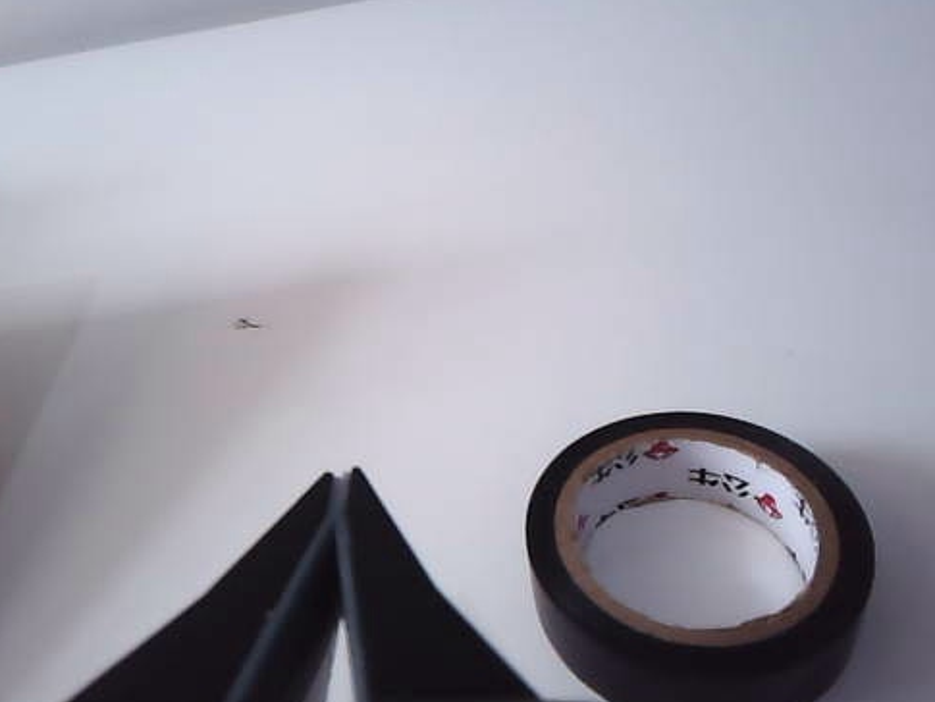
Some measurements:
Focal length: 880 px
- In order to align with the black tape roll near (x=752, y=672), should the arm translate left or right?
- right
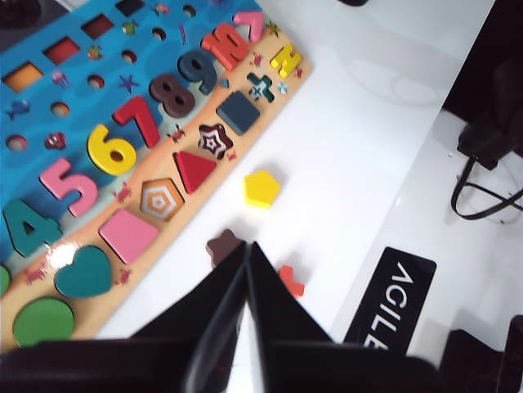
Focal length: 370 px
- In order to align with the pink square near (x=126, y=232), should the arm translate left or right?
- left
